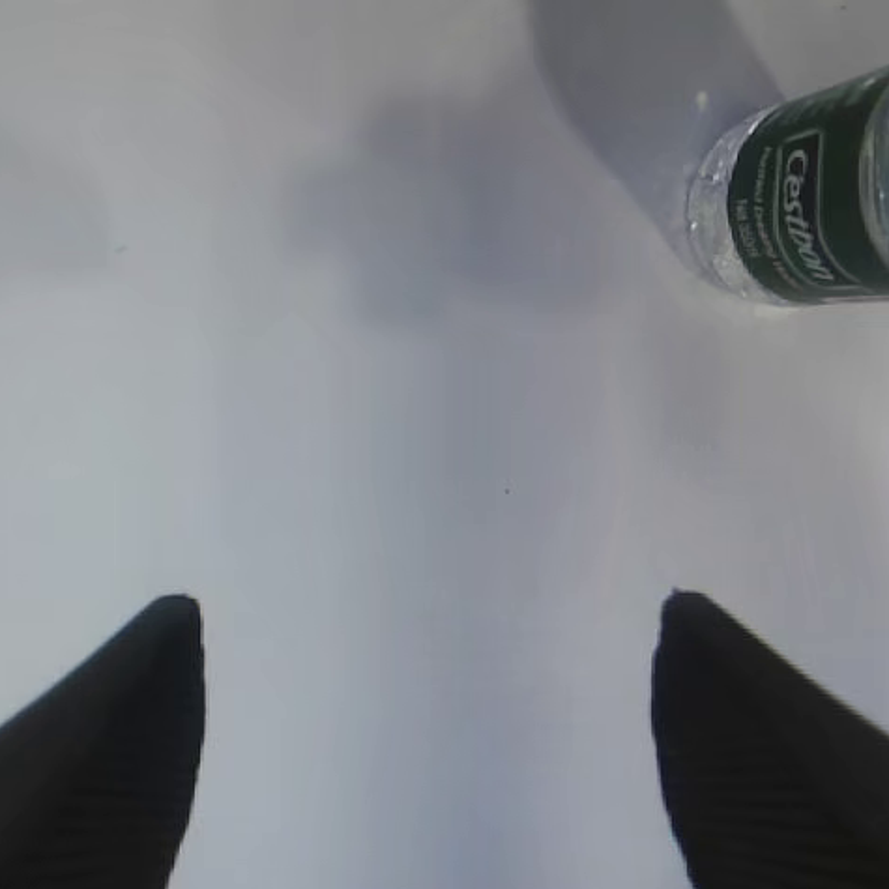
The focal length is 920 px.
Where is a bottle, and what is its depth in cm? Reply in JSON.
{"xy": [865, 188], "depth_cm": 21.5}
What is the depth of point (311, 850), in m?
0.28
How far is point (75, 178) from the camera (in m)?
0.25
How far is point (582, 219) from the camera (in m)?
0.28
